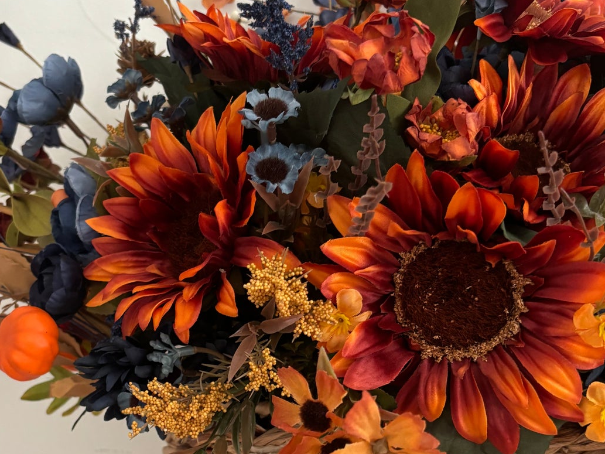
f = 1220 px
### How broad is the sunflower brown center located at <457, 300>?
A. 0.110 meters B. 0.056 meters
B. 0.056 meters

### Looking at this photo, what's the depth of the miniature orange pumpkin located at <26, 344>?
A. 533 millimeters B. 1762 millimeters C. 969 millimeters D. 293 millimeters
A. 533 millimeters

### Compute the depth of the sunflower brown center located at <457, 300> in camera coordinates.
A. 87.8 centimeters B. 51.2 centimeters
B. 51.2 centimeters

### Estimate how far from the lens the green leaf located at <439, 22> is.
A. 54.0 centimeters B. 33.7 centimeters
A. 54.0 centimeters

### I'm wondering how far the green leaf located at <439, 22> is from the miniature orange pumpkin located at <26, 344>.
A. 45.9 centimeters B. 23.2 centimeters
B. 23.2 centimeters

